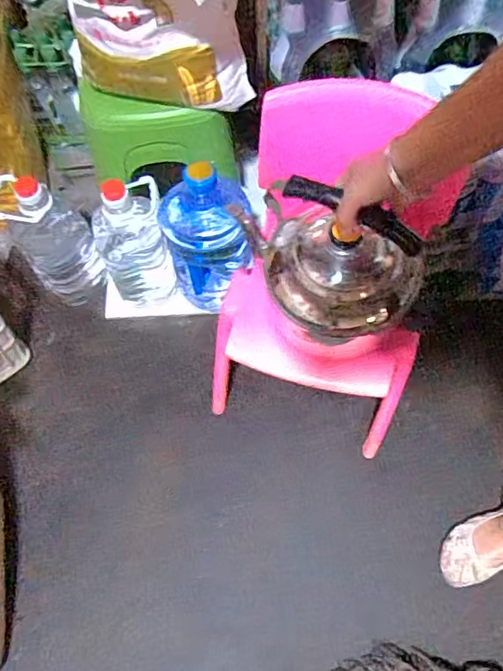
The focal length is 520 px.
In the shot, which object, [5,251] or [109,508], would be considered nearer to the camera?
[109,508]

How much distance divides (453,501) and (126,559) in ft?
2.077

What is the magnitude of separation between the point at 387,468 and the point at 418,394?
0.165 meters

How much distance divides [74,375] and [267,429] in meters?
0.431

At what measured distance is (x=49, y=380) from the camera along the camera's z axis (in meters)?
1.096

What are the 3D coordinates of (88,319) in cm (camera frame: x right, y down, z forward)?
(-36.5, -3.4, 116.0)

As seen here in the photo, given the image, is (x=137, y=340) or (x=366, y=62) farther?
(x=137, y=340)

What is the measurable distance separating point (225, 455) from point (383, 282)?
537mm

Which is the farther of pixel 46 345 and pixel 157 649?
pixel 46 345

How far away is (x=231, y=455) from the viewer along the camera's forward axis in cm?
104.9

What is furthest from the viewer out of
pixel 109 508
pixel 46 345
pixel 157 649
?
pixel 46 345

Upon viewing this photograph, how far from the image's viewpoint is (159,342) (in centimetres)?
113.9

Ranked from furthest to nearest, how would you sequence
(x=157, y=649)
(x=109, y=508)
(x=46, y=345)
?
1. (x=46, y=345)
2. (x=109, y=508)
3. (x=157, y=649)

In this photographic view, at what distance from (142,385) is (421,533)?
2.070 feet

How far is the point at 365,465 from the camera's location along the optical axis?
103.8 centimetres

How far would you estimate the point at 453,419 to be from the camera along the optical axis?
1.056 meters

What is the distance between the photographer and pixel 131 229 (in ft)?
3.183

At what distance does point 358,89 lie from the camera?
2.338 feet

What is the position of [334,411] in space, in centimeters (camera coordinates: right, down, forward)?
(17.4, 16.0, 107.6)

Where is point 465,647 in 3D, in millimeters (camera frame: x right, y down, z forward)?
(366, 536, 861)

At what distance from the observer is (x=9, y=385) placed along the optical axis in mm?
1075

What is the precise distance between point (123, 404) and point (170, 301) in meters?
0.248

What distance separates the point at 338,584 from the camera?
927 mm
